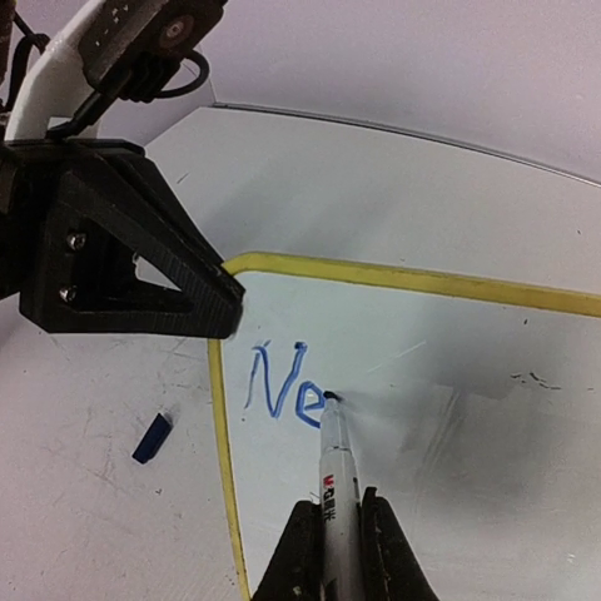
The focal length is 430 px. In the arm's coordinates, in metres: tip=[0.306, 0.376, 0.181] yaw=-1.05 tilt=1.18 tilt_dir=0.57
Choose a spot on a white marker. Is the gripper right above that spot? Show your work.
White marker: at (338, 468)
Going straight down, the gripper lands at: (377, 579)
Offset right in the picture ~ -0.002 m
Offset up in the picture ~ 0.014 m
Picture right, in the arm's axes = (cos(yaw), sin(yaw)) = (cos(-1.05), sin(-1.05)) = (0.498, -0.867)
Picture up, in the arm's axes = (-sin(yaw), cos(yaw)) = (0.867, 0.498)
Move = offset right * picture right + offset up * picture up = -0.002 * (0.498, -0.867) + 0.014 * (0.867, 0.498) = (0.011, 0.009) m
New position = tip + move = (0.306, 0.376) + (0.011, 0.009) = (0.317, 0.385) m
Length of the move = sqrt(0.011**2 + 0.009**2) = 0.014 m
Lined up (within 0.02 m)? 0.014 < 0.02, so yes
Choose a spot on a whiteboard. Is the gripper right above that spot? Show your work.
Whiteboard: at (555, 456)
Going straight down, the gripper lands at: (377, 579)
Offset right in the picture ~ 0.065 m
Offset up in the picture ~ 0.020 m
Picture right, in the arm's axes = (cos(yaw), sin(yaw)) = (cos(-1.05), sin(-1.05)) = (0.498, -0.867)
Picture up, in the arm's axes = (-sin(yaw), cos(yaw)) = (0.867, 0.498)
Move = offset right * picture right + offset up * picture up = 0.065 * (0.498, -0.867) + 0.020 * (0.867, 0.498) = (0.050, -0.046) m
New position = tip + move = (0.306, 0.376) + (0.050, -0.046) = (0.356, 0.330) m
Length of the move = sqrt(0.050**2 + (-0.046)**2) = 0.068 m
Lined up (within 0.02 m)? 0.068 >= 0.02, so no
